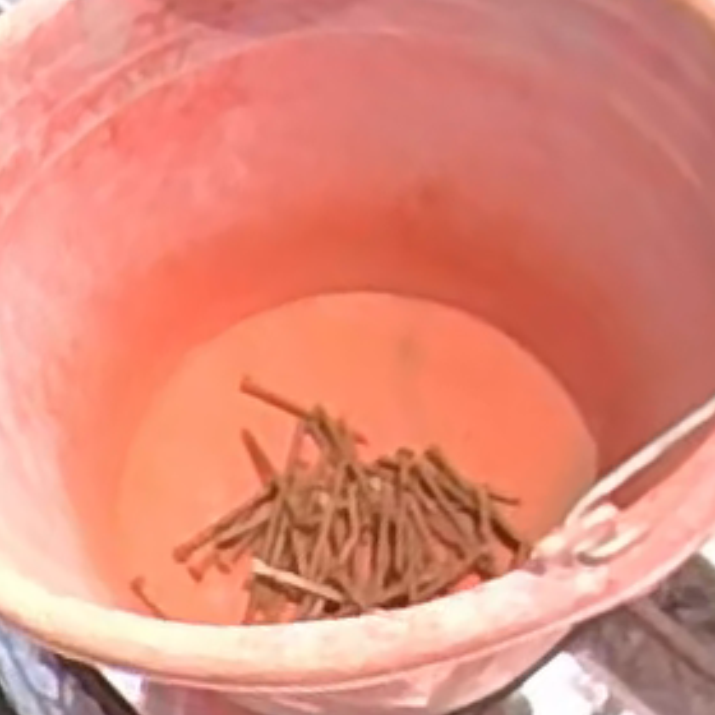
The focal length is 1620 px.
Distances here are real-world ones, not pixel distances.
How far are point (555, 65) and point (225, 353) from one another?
6.19 inches

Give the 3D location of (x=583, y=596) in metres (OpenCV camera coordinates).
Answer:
(0.048, 0.051, 0.352)

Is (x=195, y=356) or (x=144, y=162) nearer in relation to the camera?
(x=144, y=162)

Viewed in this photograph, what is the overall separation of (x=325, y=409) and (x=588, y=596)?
22.4 cm

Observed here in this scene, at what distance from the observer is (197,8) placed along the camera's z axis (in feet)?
1.593

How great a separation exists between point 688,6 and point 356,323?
180 mm

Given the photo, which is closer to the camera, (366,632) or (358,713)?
(366,632)

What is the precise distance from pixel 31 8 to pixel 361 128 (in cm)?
12.4

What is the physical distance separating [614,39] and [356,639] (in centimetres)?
20.6

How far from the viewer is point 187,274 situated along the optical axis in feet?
1.836

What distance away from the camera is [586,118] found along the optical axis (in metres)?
0.500

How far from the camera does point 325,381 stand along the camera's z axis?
56.9cm

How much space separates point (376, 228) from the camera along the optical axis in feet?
1.856

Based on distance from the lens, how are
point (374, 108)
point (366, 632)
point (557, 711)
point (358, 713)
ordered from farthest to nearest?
1. point (557, 711)
2. point (374, 108)
3. point (358, 713)
4. point (366, 632)

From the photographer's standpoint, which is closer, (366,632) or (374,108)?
(366,632)

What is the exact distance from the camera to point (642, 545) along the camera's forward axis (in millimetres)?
353

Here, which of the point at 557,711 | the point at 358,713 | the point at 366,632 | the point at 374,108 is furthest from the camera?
the point at 557,711

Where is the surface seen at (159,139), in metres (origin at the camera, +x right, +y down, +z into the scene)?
(-0.062, -0.069, 0.509)

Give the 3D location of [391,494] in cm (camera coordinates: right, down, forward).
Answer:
(1.1, 4.4, 52.9)

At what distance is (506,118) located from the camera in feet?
1.704

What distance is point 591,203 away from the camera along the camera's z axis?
1.704 feet

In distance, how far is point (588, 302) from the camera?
21.30 inches

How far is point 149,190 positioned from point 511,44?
12.1 centimetres
